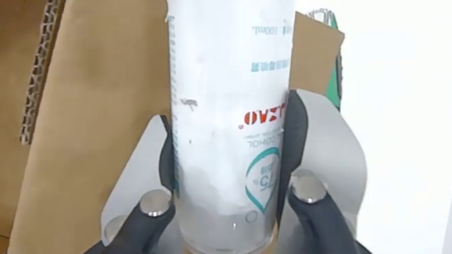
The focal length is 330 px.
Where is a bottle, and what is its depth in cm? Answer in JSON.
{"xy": [231, 20], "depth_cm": 9.1}
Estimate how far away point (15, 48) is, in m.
0.272
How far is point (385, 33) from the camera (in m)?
0.271
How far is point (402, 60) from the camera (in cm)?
27.3
